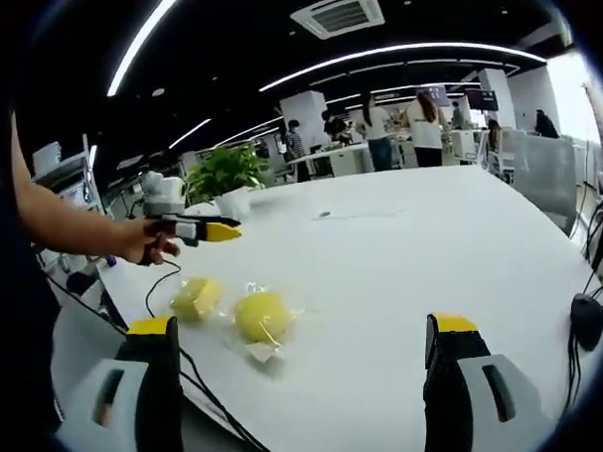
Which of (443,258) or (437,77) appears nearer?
(443,258)

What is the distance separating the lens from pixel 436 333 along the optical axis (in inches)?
2.77

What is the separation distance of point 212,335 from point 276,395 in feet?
0.534

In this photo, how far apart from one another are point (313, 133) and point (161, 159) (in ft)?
14.895

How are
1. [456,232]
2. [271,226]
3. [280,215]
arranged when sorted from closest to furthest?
[456,232]
[271,226]
[280,215]

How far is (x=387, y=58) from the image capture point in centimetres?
325.7

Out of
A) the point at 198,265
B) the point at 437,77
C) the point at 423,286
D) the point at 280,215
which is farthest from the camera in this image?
the point at 437,77

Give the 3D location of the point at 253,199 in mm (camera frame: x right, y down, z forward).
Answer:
(-281, -158, 1208)

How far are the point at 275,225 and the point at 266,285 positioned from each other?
325 millimetres

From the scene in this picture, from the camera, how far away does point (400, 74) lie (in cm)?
430.2

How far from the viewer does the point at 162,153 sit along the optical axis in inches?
195.11

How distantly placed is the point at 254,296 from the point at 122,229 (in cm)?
25.0

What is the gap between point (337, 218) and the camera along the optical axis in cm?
61.1

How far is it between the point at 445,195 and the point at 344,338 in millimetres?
565

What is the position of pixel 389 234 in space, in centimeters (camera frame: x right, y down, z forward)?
(19.9, 2.0, 44.3)

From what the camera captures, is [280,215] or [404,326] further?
[280,215]

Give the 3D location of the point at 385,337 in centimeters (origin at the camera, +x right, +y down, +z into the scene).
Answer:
(10.4, 13.8, 21.8)

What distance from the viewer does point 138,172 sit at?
4.769 m

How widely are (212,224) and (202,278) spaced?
172 millimetres

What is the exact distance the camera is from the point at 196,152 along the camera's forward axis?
5394 mm

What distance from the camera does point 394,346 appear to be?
20.1 cm

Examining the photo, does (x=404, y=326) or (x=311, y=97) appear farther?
(x=311, y=97)

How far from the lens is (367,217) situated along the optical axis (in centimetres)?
56.5
